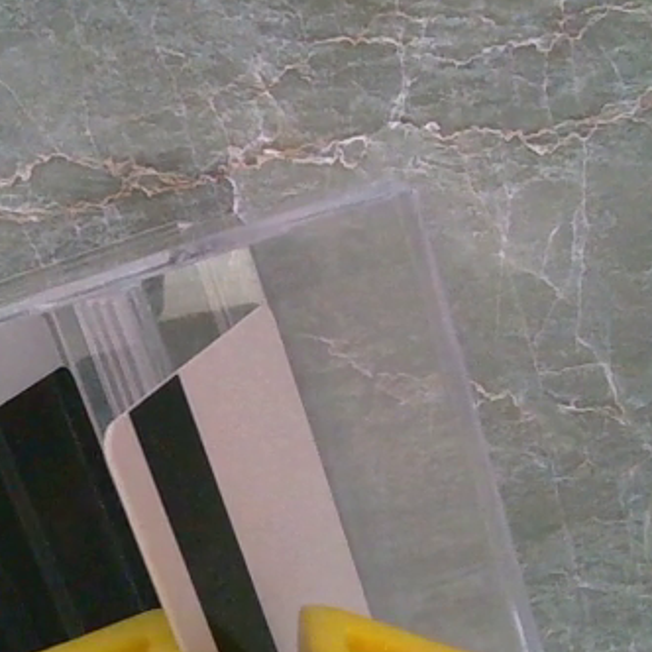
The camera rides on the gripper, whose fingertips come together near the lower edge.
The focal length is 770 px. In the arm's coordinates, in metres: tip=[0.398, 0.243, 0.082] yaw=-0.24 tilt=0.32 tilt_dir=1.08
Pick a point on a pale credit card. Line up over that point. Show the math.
Pale credit card: at (238, 499)
Going straight down, the gripper lands at: (248, 641)
Error right in the image ≈ -0.002 m
Error up in the image ≈ 0.020 m
Image right, in the arm's axes = (cos(yaw), sin(yaw)) = (cos(-0.24), sin(-0.24)) = (0.971, -0.238)
Image up, in the arm's axes = (-sin(yaw), cos(yaw)) = (0.238, 0.971)
Move = error right × image right + error up × image up = -0.002 × (0.971, -0.238) + 0.020 × (0.238, 0.971) = (0.003, 0.020) m
New position = tip + move = (0.398, 0.243) + (0.003, 0.020) = (0.401, 0.263) m
Length of the move = √(0.003² + 0.020²) = 0.02022 m
Already lined up (within 0.02 m)? 0.02022 ≥ 0.02, so no
